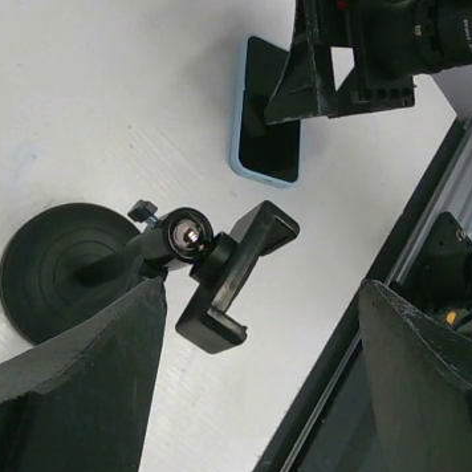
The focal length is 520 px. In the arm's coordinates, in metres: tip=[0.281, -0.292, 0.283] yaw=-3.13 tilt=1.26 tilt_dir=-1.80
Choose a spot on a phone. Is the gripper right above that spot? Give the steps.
Phone: pixel (265, 153)
Going straight down, the gripper lands at: (33, 345)
Offset right in the picture: about 0.182 m
Offset up in the picture: about 0.187 m
Picture right, in the arm's axes = (cos(yaw), sin(yaw)) = (cos(-3.13), sin(-3.13)) = (-1.000, -0.012)
Picture up, in the arm's axes = (-sin(yaw), cos(yaw)) = (0.012, -1.000)
Move = offset right * picture right + offset up * picture up = 0.182 * (-1.000, -0.012) + 0.187 * (0.012, -1.000) = (-0.180, -0.189) m
Goal = tip + move = (0.281, -0.292) + (-0.180, -0.189) = (0.101, -0.481) m
Length of the move = sqrt((-0.180)^2 + (-0.189)^2) = 0.261 m
Lined up (within 0.02 m)? 0.261 >= 0.02, so no
